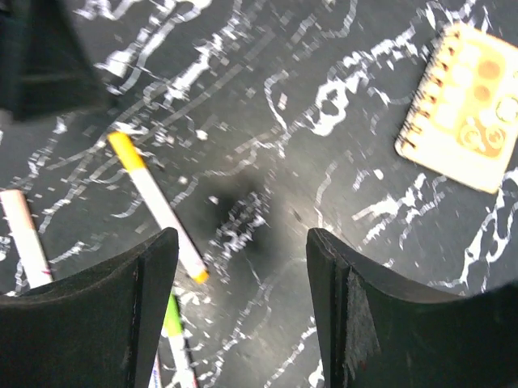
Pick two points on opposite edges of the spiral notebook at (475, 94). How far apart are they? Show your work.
True size ≈ 10.5 cm
Opposite edges: (443, 174), (498, 39)
Apparent size = √((498 − 443)² + (174 − 39)²) = 146 px
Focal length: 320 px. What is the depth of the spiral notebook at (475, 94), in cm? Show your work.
Distance from the camera = focal length × true size ÷ apparent size = 320 × 10.5 ÷ 146 = 23.0 cm
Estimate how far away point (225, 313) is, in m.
0.24
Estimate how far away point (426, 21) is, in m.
0.24
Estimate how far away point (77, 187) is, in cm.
23.1
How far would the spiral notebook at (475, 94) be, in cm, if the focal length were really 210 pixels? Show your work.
Distance from the camera = focal length × true size ÷ apparent size = 210 × 10.5 ÷ 146 = 15.1 cm
